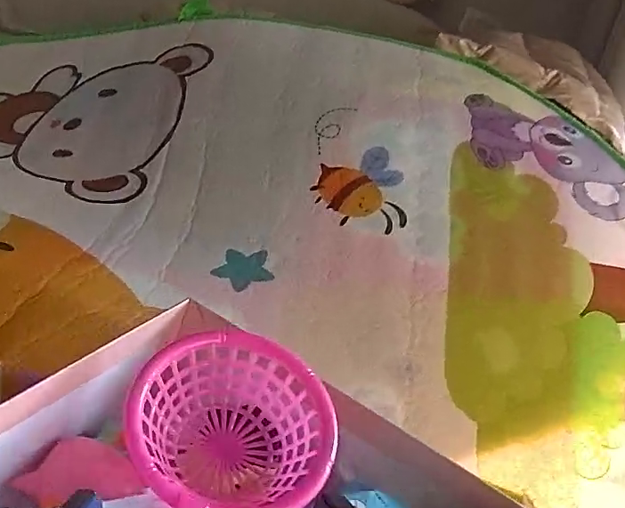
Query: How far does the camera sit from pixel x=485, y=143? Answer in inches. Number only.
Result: 20.5
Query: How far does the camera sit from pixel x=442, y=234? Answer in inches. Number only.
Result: 19.0
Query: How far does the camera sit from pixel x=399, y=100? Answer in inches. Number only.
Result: 22.2
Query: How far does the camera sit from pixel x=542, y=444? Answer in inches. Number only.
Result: 15.3
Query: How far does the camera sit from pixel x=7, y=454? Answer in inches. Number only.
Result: 8.5
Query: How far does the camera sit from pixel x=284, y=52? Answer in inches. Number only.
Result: 24.7
